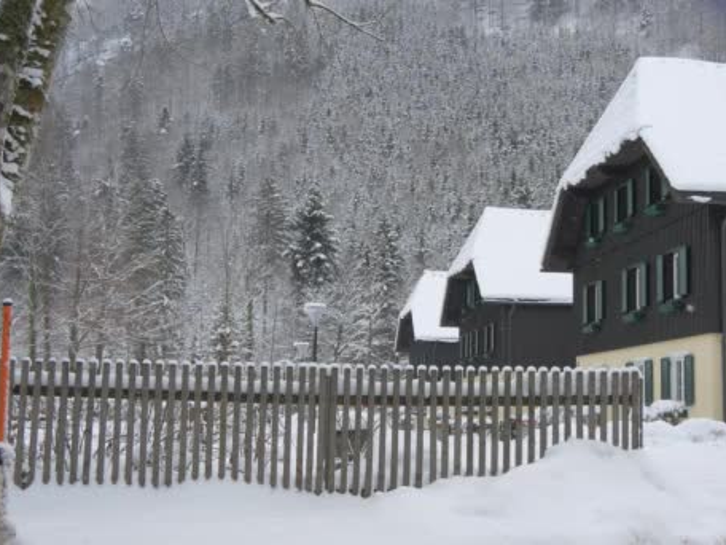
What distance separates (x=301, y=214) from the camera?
78.4 metres

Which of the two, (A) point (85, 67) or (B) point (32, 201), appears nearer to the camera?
(A) point (85, 67)

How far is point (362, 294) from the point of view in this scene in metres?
69.2

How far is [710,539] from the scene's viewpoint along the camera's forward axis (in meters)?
7.61

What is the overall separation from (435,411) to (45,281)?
1009 inches

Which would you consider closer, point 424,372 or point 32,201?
point 424,372

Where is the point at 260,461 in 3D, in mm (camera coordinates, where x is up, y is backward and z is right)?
(-1841, -9258, -999)

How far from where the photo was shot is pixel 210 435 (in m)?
9.22

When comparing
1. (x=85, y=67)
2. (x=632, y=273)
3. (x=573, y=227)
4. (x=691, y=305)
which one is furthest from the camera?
(x=573, y=227)

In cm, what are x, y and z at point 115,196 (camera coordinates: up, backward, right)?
(353, -4458, -1152)

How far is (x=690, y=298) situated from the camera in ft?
70.3

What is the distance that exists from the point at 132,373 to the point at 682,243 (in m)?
16.2

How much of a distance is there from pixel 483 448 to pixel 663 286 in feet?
48.3

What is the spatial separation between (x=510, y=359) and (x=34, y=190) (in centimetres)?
1814

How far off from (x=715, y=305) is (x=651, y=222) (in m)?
4.25

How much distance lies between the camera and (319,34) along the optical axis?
1320 centimetres

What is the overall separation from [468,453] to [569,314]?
27723 mm

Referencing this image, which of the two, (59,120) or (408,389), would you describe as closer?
(408,389)

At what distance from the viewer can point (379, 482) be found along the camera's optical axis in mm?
9465

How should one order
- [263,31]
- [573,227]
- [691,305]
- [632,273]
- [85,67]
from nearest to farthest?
[263,31]
[85,67]
[691,305]
[632,273]
[573,227]

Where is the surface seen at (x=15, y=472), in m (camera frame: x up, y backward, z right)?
(-1.91, -9.17, -3.31)

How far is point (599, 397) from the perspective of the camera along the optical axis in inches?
399

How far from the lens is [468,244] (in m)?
41.2
